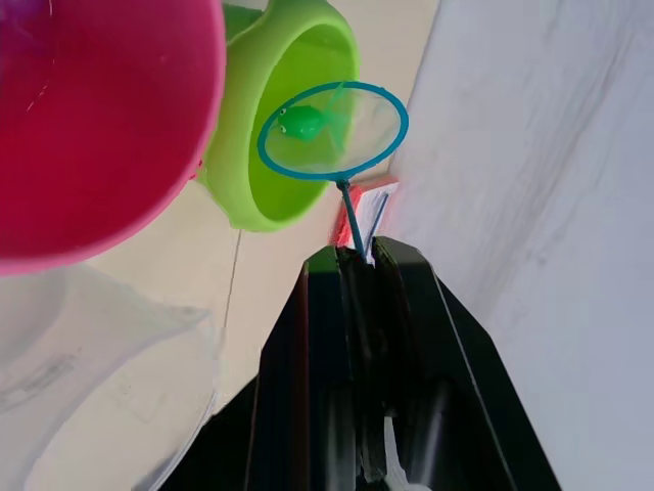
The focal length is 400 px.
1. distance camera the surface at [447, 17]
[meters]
around 0.535 m
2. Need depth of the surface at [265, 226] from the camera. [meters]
around 0.208 m
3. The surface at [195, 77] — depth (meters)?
around 0.131 m
